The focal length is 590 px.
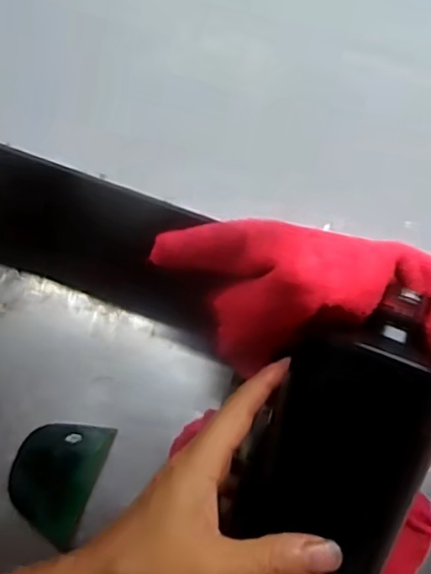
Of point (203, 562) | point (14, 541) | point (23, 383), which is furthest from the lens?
point (23, 383)

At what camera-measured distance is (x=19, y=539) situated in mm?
367

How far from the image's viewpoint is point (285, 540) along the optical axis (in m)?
0.249

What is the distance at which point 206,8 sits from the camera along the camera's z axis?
0.416m

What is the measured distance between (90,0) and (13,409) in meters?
0.281

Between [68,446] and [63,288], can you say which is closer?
[68,446]

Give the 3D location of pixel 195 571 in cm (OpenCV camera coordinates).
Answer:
(-0.9, 12.2, 24.2)

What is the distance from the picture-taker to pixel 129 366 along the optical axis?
16.14 inches

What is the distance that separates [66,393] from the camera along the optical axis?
40.3 centimetres

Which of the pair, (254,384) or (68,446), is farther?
(68,446)

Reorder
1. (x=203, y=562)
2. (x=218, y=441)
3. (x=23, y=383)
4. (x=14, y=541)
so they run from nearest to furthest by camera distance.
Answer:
1. (x=203, y=562)
2. (x=218, y=441)
3. (x=14, y=541)
4. (x=23, y=383)

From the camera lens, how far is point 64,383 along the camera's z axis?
0.406 meters

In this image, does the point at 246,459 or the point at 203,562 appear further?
the point at 246,459

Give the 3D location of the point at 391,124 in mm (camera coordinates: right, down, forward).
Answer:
(113, -104, 400)

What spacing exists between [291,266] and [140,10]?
0.237m

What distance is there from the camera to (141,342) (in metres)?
0.417

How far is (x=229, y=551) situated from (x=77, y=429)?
179mm

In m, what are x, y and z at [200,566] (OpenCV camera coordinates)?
(-0.007, 0.120, 0.243)

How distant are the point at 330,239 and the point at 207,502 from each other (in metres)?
0.138

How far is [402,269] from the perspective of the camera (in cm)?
29.8

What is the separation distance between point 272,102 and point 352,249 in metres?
0.170

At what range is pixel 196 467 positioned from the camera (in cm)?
27.1
